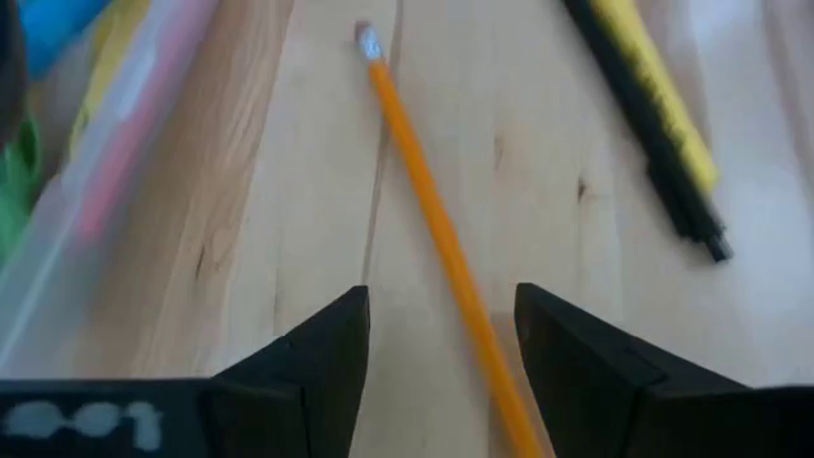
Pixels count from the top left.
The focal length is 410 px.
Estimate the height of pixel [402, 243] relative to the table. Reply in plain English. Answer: It's 0.0 centimetres up.
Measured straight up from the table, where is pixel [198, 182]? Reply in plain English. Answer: Its height is 0.0 centimetres.
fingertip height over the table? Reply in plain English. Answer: The tips are 2.8 centimetres up.
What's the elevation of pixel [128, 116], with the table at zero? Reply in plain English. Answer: Its height is 2.9 centimetres.
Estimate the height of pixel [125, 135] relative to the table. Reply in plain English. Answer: Its height is 2.6 centimetres.
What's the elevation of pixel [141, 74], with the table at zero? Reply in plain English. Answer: Its height is 3.0 centimetres.
